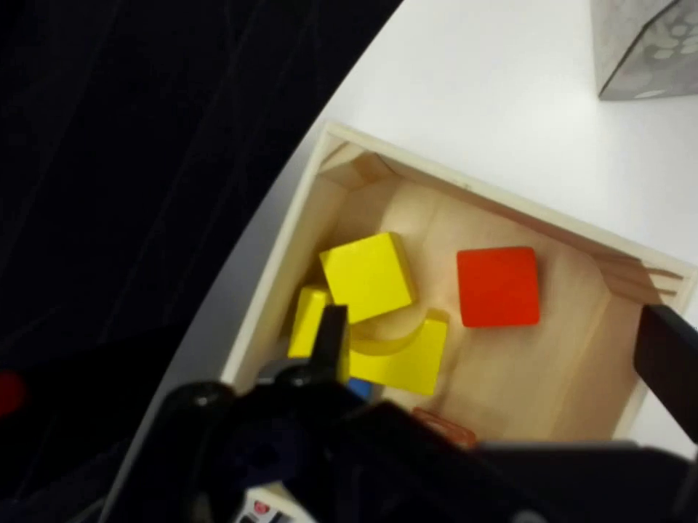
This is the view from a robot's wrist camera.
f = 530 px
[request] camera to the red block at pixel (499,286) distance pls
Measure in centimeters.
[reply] I'd estimate 19.5 centimeters.
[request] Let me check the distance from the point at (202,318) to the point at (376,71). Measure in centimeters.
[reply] Close to 13.9 centimeters.
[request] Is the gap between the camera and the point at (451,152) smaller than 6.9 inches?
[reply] no
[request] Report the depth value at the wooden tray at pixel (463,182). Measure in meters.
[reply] About 0.167 meters.
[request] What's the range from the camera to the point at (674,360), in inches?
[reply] Looks like 5.2 inches.
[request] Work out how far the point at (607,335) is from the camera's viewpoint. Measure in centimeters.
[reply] It's 20.3 centimeters away.
